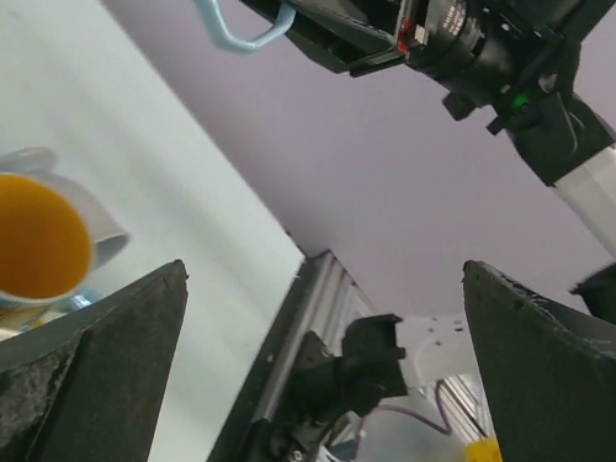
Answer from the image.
ok so the surface at (593, 222) and the surface at (171, 221), which one is further away from the camera in this shot
=> The surface at (171, 221)
Which is nearest the camera out of the surface at (580, 134) and the surface at (47, 349)?
=> The surface at (47, 349)
Along the viewing direction, how far away is the surface at (609, 170)?
=> 35 centimetres
